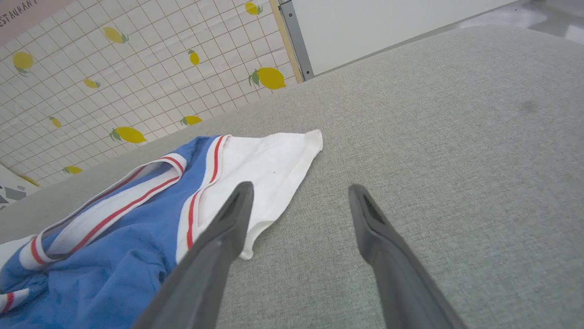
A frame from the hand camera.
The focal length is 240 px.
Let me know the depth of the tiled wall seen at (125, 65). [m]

0.756 meters

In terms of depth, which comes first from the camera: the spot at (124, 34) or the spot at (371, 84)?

The spot at (371, 84)

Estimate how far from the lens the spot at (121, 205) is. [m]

0.230 meters

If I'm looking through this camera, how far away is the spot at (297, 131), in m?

0.257 meters

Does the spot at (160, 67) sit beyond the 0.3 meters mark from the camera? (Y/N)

Y

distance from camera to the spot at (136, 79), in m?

0.787 meters

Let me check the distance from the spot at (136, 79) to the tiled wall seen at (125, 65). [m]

0.049 meters

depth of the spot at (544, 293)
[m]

0.107 meters

